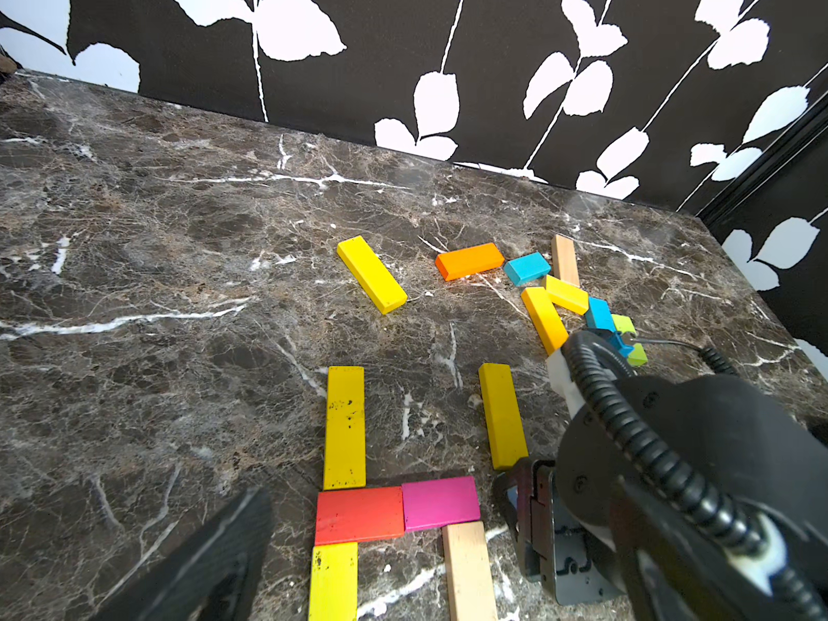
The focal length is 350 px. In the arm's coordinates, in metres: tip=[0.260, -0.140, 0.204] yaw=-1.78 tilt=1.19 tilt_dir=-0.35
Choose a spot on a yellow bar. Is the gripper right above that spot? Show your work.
Yellow bar: pixel (345, 378)
Going straight down, the gripper lands at: (350, 564)
Offset right in the image: about -0.022 m
Offset up in the image: about 0.120 m
Image right, in the arm's axes = (cos(yaw), sin(yaw)) = (cos(-1.78), sin(-1.78)) = (-0.208, -0.978)
Image up, in the arm's axes = (-sin(yaw), cos(yaw)) = (0.978, -0.208)
Move = offset right * image right + offset up * image up = -0.022 * (-0.208, -0.978) + 0.120 * (0.978, -0.208) = (0.122, -0.003) m
Target = tip + move = (0.260, -0.140) + (0.122, -0.003) = (0.382, -0.143) m
Distance to move = sqrt(0.122^2 + (-0.003)^2) = 0.122 m
Lined up (within 0.02 m)? 0.122 >= 0.02, so no
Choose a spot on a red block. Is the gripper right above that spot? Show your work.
Red block: pixel (356, 514)
Going straight down, the gripper lands at: (350, 564)
Offset right in the image: about -0.001 m
Offset up in the image: about 0.026 m
Image right, in the arm's axes = (cos(yaw), sin(yaw)) = (cos(-1.78), sin(-1.78)) = (-0.208, -0.978)
Image up, in the arm's axes = (-sin(yaw), cos(yaw)) = (0.978, -0.208)
Move = offset right * image right + offset up * image up = -0.001 * (-0.208, -0.978) + 0.026 * (0.978, -0.208) = (0.026, -0.004) m
Target = tip + move = (0.260, -0.140) + (0.026, -0.004) = (0.286, -0.144) m
Distance to move = sqrt(0.026^2 + (-0.004)^2) = 0.026 m
Lined up (within 0.02 m)? 0.026 >= 0.02, so no
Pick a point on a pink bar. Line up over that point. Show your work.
Pink bar: pixel (439, 503)
Going straight down, the gripper lands at: (350, 564)
Offset right in the image: about 0.060 m
Offset up in the image: about 0.036 m
Image right, in the arm's axes = (cos(yaw), sin(yaw)) = (cos(-1.78), sin(-1.78)) = (-0.208, -0.978)
Image up, in the arm's axes = (-sin(yaw), cos(yaw)) = (0.978, -0.208)
Move = offset right * image right + offset up * image up = 0.060 * (-0.208, -0.978) + 0.036 * (0.978, -0.208) = (0.023, -0.066) m
Target = tip + move = (0.260, -0.140) + (0.023, -0.066) = (0.283, -0.206) m
Distance to move = sqrt(0.023^2 + (-0.066)^2) = 0.070 m
Already lined up (within 0.02 m)? 0.070 >= 0.02, so no
